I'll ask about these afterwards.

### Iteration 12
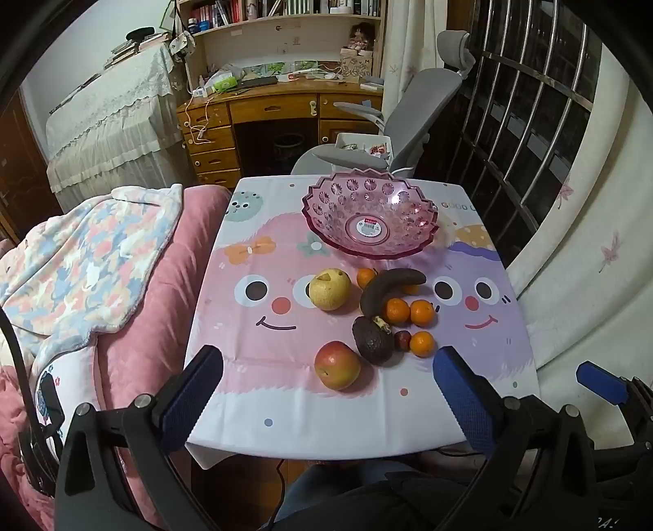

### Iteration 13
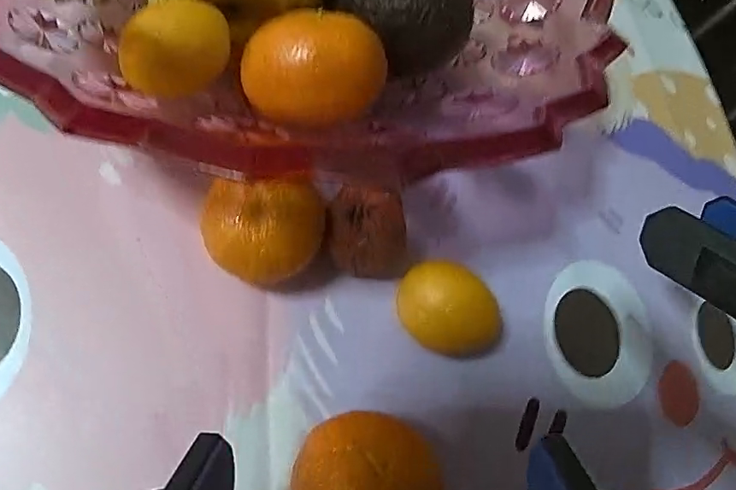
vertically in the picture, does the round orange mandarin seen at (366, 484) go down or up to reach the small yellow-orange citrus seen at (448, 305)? Up.
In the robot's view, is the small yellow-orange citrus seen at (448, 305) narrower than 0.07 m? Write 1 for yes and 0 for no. 1
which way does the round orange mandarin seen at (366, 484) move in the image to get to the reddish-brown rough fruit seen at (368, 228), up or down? Up.
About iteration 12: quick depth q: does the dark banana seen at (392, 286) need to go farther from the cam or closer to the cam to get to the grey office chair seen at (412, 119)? Farther.
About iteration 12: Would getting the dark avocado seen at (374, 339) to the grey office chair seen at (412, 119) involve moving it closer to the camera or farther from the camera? Farther.
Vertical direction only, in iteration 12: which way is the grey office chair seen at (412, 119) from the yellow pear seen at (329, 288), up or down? Up.
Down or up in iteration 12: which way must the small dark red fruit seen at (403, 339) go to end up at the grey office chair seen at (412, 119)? Up.
